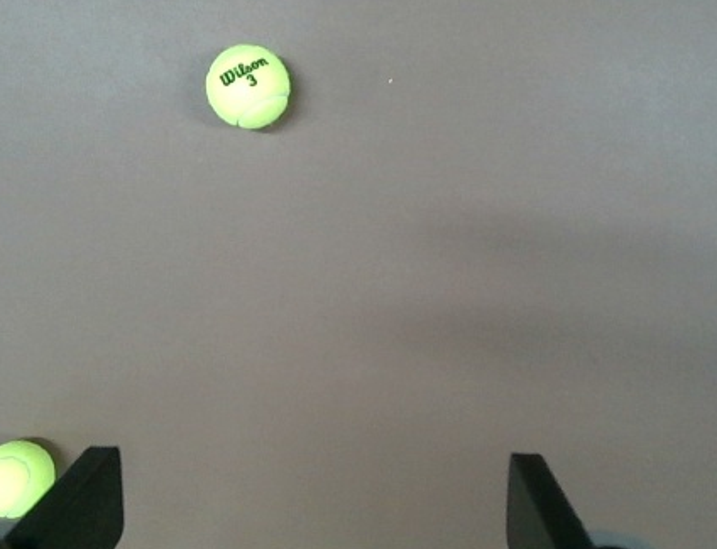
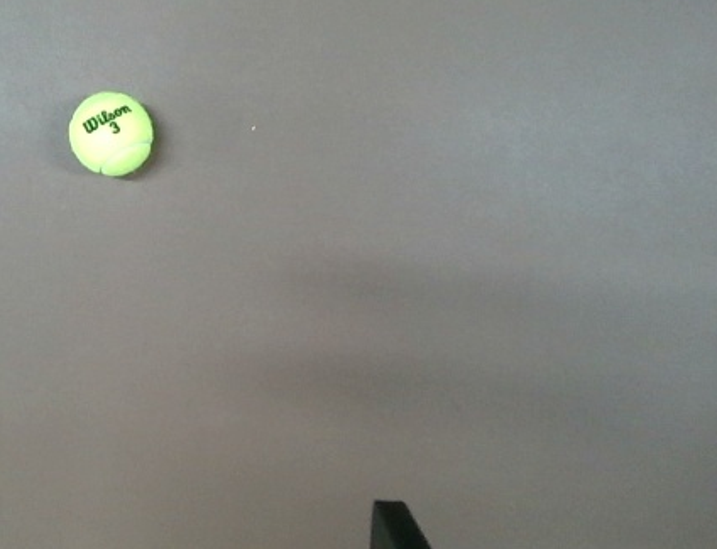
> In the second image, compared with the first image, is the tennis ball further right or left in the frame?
left
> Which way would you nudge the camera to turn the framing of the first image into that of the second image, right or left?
right
